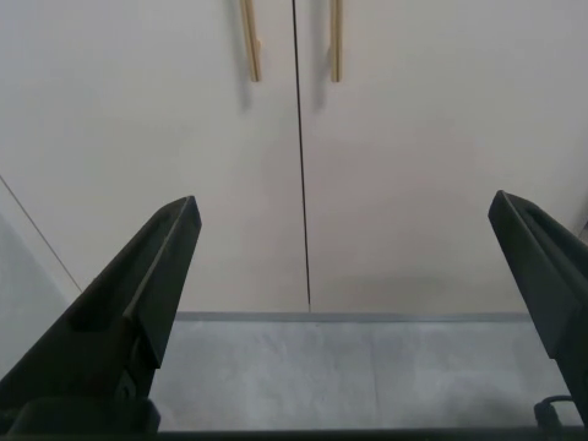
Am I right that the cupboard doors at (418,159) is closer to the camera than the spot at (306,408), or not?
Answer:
Yes
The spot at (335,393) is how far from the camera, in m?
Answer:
Looks like 0.680 m.
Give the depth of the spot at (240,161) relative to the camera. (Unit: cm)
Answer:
Depth: 45.7 cm.
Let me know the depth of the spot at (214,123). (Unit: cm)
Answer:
Maybe 42.7 cm.
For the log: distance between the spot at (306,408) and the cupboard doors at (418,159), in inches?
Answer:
That's roughly 18.4 in.
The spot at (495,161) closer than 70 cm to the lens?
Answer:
Yes
